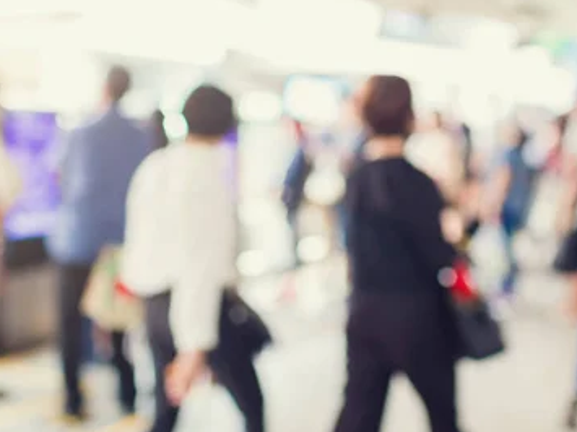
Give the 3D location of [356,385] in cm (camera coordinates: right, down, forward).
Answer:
(21, 52, 278)

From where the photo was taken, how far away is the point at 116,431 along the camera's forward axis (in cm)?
427

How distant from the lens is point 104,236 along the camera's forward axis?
4.28 m

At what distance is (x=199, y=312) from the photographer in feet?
8.75

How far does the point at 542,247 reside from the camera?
399 inches

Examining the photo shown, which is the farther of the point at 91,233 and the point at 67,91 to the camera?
the point at 67,91

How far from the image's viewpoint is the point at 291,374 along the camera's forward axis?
5.31 m

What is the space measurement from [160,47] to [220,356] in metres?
6.71

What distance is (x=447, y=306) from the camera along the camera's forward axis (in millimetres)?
2792

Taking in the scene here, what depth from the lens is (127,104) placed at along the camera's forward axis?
9506 millimetres

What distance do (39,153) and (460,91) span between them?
9.33m

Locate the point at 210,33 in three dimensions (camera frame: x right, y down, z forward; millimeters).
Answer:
(-745, -1752, 8770)

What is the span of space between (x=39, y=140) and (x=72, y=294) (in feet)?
4.75

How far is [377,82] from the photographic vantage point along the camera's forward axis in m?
2.77

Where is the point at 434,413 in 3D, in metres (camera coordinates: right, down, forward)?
(0.46, 0.61, 2.83)

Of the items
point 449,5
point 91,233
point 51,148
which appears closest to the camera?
point 91,233

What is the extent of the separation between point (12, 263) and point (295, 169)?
2265mm

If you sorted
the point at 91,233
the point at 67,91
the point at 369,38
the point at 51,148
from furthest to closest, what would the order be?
the point at 369,38 > the point at 67,91 > the point at 51,148 > the point at 91,233

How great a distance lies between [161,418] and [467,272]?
1.06 metres

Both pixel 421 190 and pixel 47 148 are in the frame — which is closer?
pixel 421 190

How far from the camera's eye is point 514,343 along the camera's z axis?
240 inches

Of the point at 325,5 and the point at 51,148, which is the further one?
the point at 325,5

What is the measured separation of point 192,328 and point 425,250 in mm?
713
